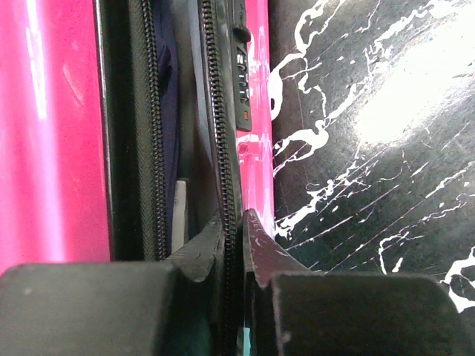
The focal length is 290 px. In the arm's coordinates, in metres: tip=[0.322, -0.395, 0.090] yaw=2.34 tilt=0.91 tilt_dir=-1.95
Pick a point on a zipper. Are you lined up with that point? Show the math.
Zipper: pixel (159, 252)
Where the gripper would land, going straight down: (282, 201)
Gap right in the image ≈ -0.017 m
Gap up in the image ≈ -0.010 m
Image right, in the arm's axes = (cos(yaw), sin(yaw)) = (cos(2.34), sin(2.34)) = (-0.696, 0.718)
Image up, in the arm's axes = (-sin(yaw), cos(yaw)) = (-0.718, -0.696)
Move = gap right × image right + gap up × image up = -0.017 × (-0.696, 0.718) + (-0.010) × (-0.718, -0.696) = (0.019, -0.005) m
Goal = tip + move = (0.322, -0.395) + (0.019, -0.005) = (0.341, -0.400) m
Length of the move = √(0.019² + (-0.005)²) = 0.01965 m
Lined up (within 0.02 m)? 0.01965 < 0.02, so yes
